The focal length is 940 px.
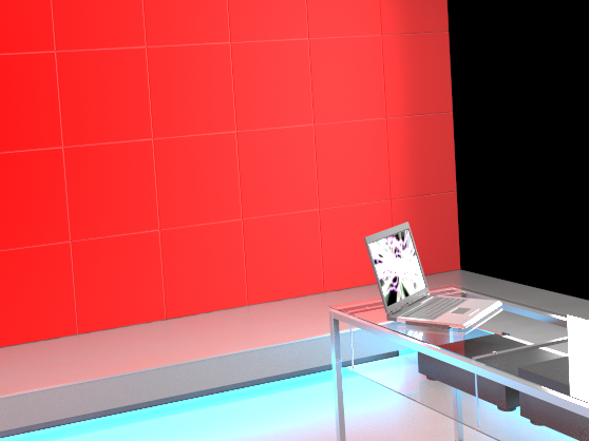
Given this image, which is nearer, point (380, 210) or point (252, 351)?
point (252, 351)

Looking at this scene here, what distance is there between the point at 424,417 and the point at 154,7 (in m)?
2.49

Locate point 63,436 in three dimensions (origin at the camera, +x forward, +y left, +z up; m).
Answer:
(4.19, 1.03, -0.97)

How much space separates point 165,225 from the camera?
5.10 m

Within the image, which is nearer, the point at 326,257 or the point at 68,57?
the point at 68,57

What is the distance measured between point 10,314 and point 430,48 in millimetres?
2969

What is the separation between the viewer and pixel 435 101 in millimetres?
5875

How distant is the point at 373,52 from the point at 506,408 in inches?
123

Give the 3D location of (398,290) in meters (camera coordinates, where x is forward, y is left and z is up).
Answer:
(3.30, -0.35, -0.24)

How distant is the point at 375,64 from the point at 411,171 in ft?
2.29

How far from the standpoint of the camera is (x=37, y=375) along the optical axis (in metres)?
4.26

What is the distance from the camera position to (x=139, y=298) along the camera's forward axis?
508cm

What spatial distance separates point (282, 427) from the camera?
4.20 metres

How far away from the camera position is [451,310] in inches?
128

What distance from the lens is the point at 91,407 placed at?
13.7 feet

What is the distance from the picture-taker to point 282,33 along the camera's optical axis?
5.32 metres

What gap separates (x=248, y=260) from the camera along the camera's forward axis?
17.6 ft

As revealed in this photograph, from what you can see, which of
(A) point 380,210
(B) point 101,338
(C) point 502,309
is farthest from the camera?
(A) point 380,210

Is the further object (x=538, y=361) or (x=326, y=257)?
(x=326, y=257)

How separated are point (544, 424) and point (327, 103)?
3052 millimetres

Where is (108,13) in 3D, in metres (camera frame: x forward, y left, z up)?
(4.82, 0.98, 1.09)

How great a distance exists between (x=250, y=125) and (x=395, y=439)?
203cm

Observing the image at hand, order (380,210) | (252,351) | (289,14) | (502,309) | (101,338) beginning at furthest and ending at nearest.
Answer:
(380,210) → (289,14) → (101,338) → (252,351) → (502,309)
